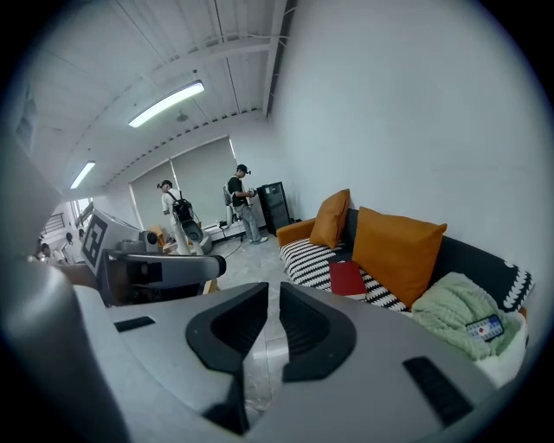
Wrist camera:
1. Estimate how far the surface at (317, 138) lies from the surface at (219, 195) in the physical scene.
2.63 m
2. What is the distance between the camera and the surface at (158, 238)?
2.75 m
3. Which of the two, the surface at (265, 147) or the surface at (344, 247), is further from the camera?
the surface at (265, 147)
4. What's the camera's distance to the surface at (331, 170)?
1.19 m
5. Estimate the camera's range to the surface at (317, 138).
1.22 m
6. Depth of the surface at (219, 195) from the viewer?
3.08 m
